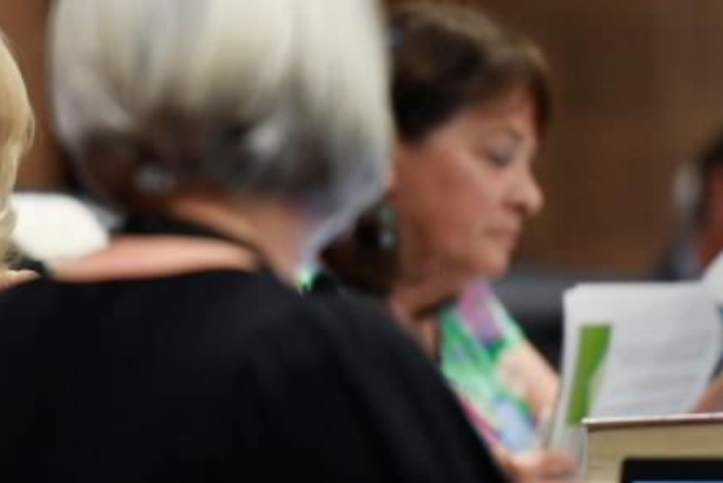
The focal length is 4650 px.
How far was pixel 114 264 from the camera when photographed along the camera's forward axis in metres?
3.10

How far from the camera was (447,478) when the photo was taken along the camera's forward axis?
290 centimetres

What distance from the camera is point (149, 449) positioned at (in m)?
2.94

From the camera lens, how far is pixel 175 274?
3016mm

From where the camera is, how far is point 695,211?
1062 centimetres

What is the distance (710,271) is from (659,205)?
339 inches

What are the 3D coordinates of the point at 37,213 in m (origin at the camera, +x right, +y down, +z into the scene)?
(-0.59, -0.05, 8.41)

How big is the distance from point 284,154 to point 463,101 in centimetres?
418

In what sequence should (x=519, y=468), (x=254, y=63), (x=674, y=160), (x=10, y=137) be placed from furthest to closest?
(x=674, y=160) → (x=519, y=468) → (x=10, y=137) → (x=254, y=63)

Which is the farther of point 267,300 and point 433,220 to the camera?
point 433,220

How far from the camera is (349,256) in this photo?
278 inches

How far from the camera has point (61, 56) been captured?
122 inches

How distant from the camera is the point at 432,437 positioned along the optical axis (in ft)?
9.57

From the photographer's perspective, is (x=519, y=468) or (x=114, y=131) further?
(x=519, y=468)

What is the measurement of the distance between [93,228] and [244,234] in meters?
5.46

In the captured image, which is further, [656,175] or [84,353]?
[656,175]

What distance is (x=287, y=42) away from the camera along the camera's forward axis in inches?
116

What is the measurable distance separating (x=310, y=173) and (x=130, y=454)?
0.22m

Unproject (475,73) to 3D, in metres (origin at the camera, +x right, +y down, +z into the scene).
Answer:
(0.17, -0.26, 7.12)

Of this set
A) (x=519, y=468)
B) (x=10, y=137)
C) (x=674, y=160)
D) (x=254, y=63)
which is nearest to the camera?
(x=254, y=63)

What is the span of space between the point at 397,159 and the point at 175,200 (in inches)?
162

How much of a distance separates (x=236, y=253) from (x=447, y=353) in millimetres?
4270

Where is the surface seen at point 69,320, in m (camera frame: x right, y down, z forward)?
(-0.19, 0.05, 3.08)
